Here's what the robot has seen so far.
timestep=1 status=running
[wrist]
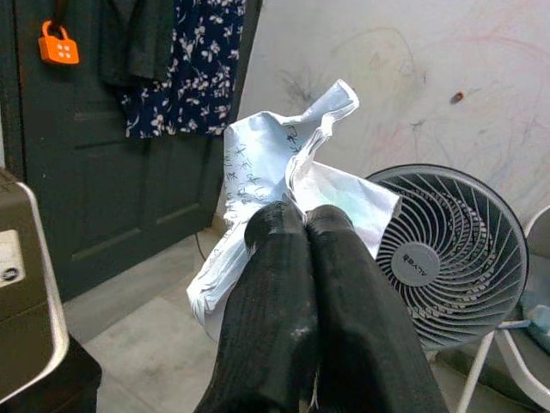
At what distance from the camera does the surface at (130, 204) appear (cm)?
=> ~105.0 cm
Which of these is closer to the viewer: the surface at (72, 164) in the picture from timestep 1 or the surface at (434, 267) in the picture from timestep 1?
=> the surface at (434, 267) in the picture from timestep 1
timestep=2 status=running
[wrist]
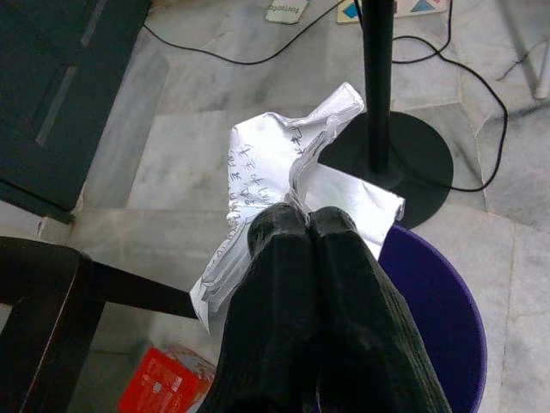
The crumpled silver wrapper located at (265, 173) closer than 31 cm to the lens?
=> yes
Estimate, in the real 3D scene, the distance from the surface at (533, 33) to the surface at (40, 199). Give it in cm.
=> ~116.0 cm
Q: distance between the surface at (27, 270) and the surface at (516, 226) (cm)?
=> ~73.6 cm
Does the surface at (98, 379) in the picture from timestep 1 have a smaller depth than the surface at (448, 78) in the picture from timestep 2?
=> yes
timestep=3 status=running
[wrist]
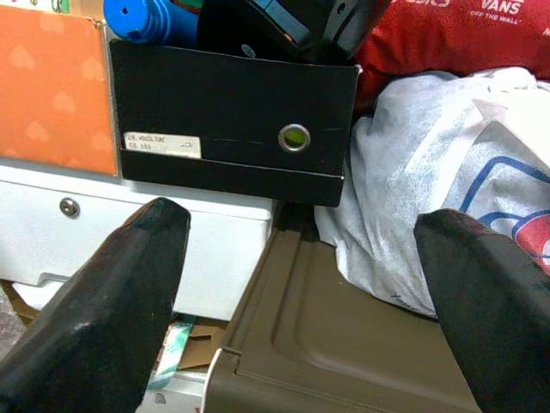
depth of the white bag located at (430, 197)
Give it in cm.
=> ~27.8 cm
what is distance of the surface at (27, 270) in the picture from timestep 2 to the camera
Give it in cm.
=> ~33.2 cm
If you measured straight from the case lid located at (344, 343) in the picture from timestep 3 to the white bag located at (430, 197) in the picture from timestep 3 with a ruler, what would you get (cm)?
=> ~13.2 cm
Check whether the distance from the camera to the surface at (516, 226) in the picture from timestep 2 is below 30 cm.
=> no
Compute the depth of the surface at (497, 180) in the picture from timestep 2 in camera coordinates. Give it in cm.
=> ~66.2 cm
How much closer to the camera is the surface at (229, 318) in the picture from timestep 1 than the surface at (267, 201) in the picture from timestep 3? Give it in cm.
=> 28.9 cm
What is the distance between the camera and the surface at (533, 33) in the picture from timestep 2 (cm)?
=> ~74.9 cm
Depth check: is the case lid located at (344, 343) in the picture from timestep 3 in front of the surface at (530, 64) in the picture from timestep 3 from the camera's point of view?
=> yes
